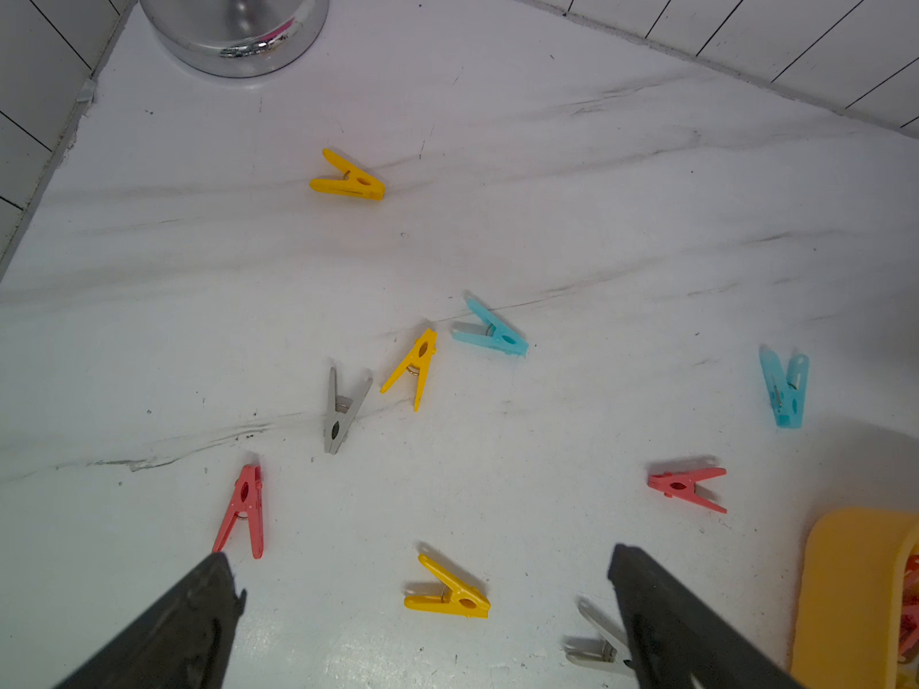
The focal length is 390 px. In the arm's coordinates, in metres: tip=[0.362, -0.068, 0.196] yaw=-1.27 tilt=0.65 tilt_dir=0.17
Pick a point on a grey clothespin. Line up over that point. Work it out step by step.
Grey clothespin: pixel (343, 407)
Going straight down, the gripper lands at: (385, 467)
Offset right in the image: about -0.030 m
Offset up in the image: about 0.040 m
Image right, in the arm's axes = (cos(yaw), sin(yaw)) = (cos(-1.27), sin(-1.27)) = (0.296, -0.955)
Image up, in the arm's axes = (-sin(yaw), cos(yaw)) = (0.955, 0.296)
Move = offset right * image right + offset up * image up = -0.030 * (0.296, -0.955) + 0.040 * (0.955, 0.296) = (0.029, 0.040) m
New position = tip + move = (0.362, -0.068) + (0.029, 0.040) = (0.391, -0.028) m
Length of the move = sqrt(0.029^2 + 0.040^2) = 0.049 m
Lined up already (within 0.02 m)? 0.049 >= 0.02, so no
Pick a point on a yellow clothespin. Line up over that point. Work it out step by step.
Yellow clothespin: pixel (358, 182)
Going straight down, the gripper lands at: (385, 467)
Offset right in the image: about -0.022 m
Offset up in the image: about 0.199 m
Image right, in the arm's axes = (cos(yaw), sin(yaw)) = (cos(-1.27), sin(-1.27)) = (0.296, -0.955)
Image up, in the arm's axes = (-sin(yaw), cos(yaw)) = (0.955, 0.296)
Move = offset right * image right + offset up * image up = -0.022 * (0.296, -0.955) + 0.199 * (0.955, 0.296) = (0.184, 0.080) m
New position = tip + move = (0.362, -0.068) + (0.184, 0.080) = (0.546, 0.012) m
Length of the move = sqrt(0.184^2 + 0.080^2) = 0.201 m
Lined up already (within 0.02 m)? 0.201 >= 0.02, so no
